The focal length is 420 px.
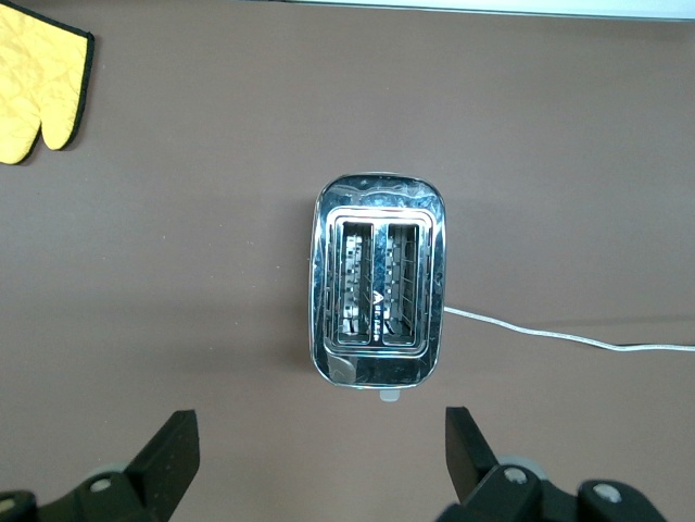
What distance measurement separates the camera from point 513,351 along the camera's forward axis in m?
0.673

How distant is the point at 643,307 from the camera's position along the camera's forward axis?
0.674 meters

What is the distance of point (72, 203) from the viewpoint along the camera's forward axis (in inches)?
25.47

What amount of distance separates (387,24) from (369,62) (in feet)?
0.213

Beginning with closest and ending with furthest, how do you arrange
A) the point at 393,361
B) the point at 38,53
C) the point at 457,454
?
the point at 457,454 → the point at 393,361 → the point at 38,53

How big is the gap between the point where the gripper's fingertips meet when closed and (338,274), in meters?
0.324

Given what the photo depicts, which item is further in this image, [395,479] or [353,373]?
[395,479]

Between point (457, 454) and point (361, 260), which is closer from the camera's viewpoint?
point (457, 454)

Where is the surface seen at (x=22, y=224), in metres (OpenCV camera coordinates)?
(-0.509, -0.059, 0.646)

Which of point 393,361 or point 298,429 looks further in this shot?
point 298,429

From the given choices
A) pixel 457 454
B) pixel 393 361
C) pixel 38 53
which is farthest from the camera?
pixel 38 53

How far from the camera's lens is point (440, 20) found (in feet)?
2.130

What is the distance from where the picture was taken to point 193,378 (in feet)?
2.181

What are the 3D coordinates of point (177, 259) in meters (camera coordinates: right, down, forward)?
(-0.270, -0.005, 0.655)

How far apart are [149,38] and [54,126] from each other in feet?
0.642

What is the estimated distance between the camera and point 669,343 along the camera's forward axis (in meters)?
0.678

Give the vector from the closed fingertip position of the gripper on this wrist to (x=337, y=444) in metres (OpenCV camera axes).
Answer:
(-0.010, 0.232, 0.511)

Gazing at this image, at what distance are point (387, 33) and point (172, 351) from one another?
602mm

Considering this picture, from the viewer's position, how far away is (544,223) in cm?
66.6

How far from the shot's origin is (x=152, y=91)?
64.4 centimetres

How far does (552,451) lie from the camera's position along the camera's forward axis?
682 mm

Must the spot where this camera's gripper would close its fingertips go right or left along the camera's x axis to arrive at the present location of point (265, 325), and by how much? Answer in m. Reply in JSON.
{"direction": "left", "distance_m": 0.123}

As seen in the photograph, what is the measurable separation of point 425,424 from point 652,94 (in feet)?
2.096

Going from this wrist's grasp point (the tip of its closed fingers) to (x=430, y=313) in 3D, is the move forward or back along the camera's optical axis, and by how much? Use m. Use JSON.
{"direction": "forward", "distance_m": 0.325}

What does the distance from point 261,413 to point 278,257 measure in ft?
0.827

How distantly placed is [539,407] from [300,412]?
387 mm

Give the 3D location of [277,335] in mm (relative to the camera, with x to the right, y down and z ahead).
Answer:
(-115, 115, 665)
